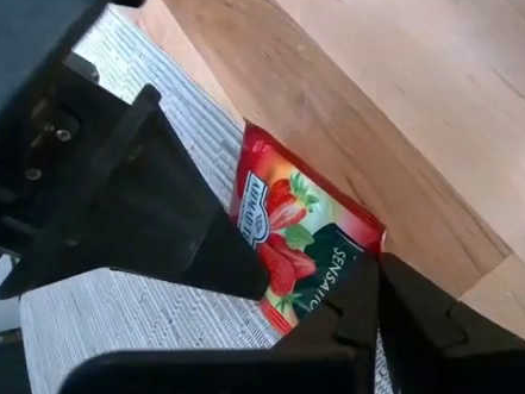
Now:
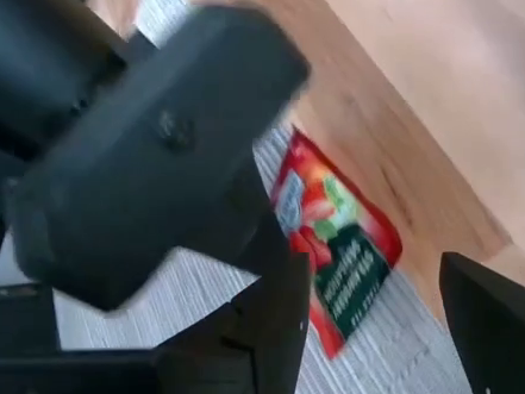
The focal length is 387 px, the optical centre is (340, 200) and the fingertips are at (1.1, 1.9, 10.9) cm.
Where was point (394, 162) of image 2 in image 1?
[358, 166]
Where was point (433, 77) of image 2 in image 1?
[394, 60]
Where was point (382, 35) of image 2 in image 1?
[331, 18]
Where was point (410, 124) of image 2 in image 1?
[372, 120]
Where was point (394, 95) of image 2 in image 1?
[351, 87]
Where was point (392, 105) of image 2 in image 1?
[349, 98]
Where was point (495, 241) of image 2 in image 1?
[491, 253]
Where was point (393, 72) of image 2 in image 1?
[347, 61]
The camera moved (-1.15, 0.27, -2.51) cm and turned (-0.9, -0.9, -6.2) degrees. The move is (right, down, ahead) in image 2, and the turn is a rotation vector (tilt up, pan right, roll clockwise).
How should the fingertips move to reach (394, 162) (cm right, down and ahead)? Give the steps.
In image 1: (358, 166)
Lens distortion: small
Without the rotation = (358, 166) rotated by (0.9, 0.9, 6.2) degrees = (368, 162)
Parallax in x = 368 - 394 = -26 px
Pixels from centre = 368 - 340 = 28 px
Depth = (focal length × move right - pixels from centre × move ahead) / parallax = (387 × (-1.15) - 28 × (-2.51)) / (-26) = (-445.05 - (-70.28)) / (-26) = -374.77 / (-26) = 14.4 cm
Right of the camera = (x - centre x) × depth / focal length = (394 - 340) × 14.4 / 387 = 2.0 cm
Down from the camera = (y - centre y) × depth / focal length = (162 - 200) × 14.4 / 387 = -1.4 cm
From the fingertips = (right, down, depth) - fingertips = (2.0, -1.4, 14.4) - (1.1, 1.9, 10.9) = (0.9, -3.3, 3.5) cm
Between the fingers? no
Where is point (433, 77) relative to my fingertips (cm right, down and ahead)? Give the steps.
In image 1: (394, 60)
Lens distortion: small
Without the rotation = (394, 60) rotated by (0.9, 0.9, 6.2) degrees = (416, 60)
Parallax in x = 416 - 433 = -17 px
Pixels from centre = 416 - 340 = 76 px
Depth = (focal length × move right - pixels from centre × move ahead) / parallax = (387 × (-1.15) - 76 × (-2.51)) / (-17) = (-445.05 - (-190.76)) / (-17) = -254.29 / (-17) = 15.0 cm
Right of the camera = (x - centre x) × depth / focal length = (433 - 340) × 15.0 / 387 = 3.6 cm
Down from the camera = (y - centre y) × depth / focal length = (77 - 200) × 15.0 / 387 = -4.8 cm
From the fingertips = (right, down, depth) - fingertips = (3.6, -4.8, 15.0) - (1.1, 1.9, 10.9) = (2.5, -6.7, 4.1) cm
Between the fingers? no
